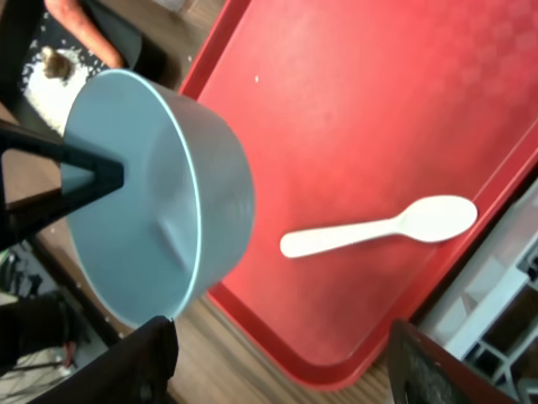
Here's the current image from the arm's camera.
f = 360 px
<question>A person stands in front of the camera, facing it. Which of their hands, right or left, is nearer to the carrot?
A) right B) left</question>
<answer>A)</answer>
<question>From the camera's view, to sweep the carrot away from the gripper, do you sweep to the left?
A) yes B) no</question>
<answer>A)</answer>
